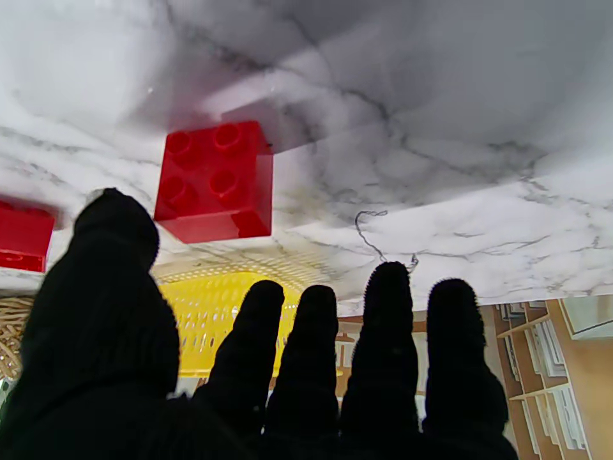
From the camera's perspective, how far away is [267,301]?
0.456ft

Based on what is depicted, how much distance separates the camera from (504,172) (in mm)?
140

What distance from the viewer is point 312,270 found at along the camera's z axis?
0.834ft

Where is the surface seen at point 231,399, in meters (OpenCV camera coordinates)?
(-0.023, 0.052, 0.104)

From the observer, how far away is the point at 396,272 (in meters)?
0.131

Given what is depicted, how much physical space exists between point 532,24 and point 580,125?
0.051m

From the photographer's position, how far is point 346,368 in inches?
27.05

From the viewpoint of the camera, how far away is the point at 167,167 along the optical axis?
4.22 inches

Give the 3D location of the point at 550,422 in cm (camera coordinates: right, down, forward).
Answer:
(43.4, 34.3, 61.8)

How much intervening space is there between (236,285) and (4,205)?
129 mm

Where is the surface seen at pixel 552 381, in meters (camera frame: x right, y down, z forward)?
(0.452, 0.279, 0.644)

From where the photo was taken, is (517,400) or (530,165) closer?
(530,165)

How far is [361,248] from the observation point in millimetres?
214

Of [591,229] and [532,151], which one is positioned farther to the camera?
[591,229]

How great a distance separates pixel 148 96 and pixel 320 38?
0.168 ft

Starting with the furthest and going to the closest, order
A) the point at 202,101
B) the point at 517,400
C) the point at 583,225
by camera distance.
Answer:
the point at 517,400
the point at 583,225
the point at 202,101

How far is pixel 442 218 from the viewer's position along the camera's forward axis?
0.178 metres

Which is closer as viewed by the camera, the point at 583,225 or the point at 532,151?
the point at 532,151

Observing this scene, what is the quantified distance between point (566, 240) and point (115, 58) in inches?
9.42

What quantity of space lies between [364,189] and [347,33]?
74 mm

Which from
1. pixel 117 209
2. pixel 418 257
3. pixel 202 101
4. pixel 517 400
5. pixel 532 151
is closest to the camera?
pixel 117 209

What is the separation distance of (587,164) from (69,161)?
0.193 metres

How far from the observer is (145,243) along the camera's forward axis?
0.078 meters
